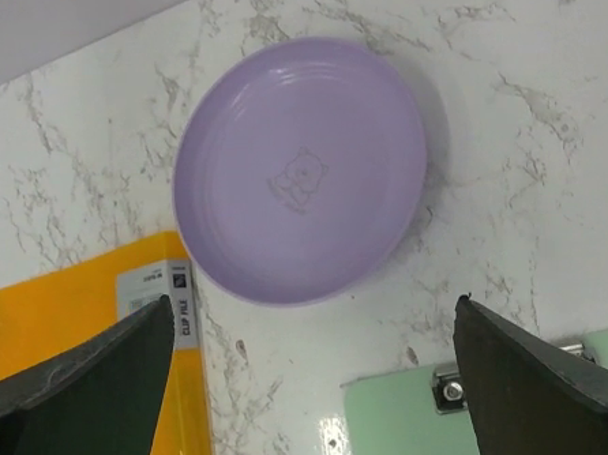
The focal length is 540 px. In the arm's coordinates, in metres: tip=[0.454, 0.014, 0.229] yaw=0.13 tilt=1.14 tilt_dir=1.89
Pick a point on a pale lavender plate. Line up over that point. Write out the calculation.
Pale lavender plate: pixel (299, 173)
Where the gripper would land: (440, 343)
Gap right in the picture ≈ -0.097 m
Gap up in the picture ≈ 0.129 m
Picture right, in the arm's axes = (cos(yaw), sin(yaw)) = (cos(0.13), sin(0.13)) = (0.992, 0.130)
Picture up, in the arm's axes = (-sin(yaw), cos(yaw)) = (-0.130, 0.992)
Move = gap right * picture right + gap up * picture up = -0.097 * (0.992, 0.130) + 0.129 * (-0.130, 0.992) = (-0.113, 0.115) m
Target = tip + move = (0.454, 0.014) + (-0.113, 0.115) = (0.341, 0.129) m
Length of the move = sqrt((-0.113)^2 + 0.115^2) = 0.161 m
Lined up to begin with (within 0.02 m)? 0.161 >= 0.02, so no
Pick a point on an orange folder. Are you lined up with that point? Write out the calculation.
Orange folder: pixel (36, 319)
Where the gripper would land: (440, 343)
Gap right in the picture ≈ -0.358 m
Gap up in the picture ≈ 0.029 m
Picture right, in the arm's axes = (cos(yaw), sin(yaw)) = (cos(0.13), sin(0.13)) = (0.992, 0.130)
Picture up, in the arm's axes = (-sin(yaw), cos(yaw)) = (-0.130, 0.992)
Move = gap right * picture right + gap up * picture up = -0.358 * (0.992, 0.130) + 0.029 * (-0.130, 0.992) = (-0.359, -0.018) m
Target = tip + move = (0.454, 0.014) + (-0.359, -0.018) = (0.095, -0.004) m
Length of the move = sqrt((-0.359)^2 + (-0.018)^2) = 0.359 m
Lined up (within 0.02 m)? 0.359 >= 0.02, so no
